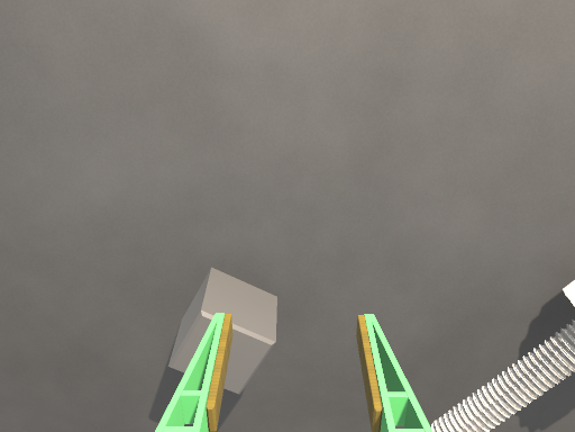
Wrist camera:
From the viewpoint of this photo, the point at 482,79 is 0.174m away.
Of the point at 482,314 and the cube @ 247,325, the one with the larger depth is the point at 482,314.
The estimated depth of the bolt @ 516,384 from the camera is 0.208m.
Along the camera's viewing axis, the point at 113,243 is 0.203m out.
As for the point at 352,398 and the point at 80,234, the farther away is the point at 352,398.
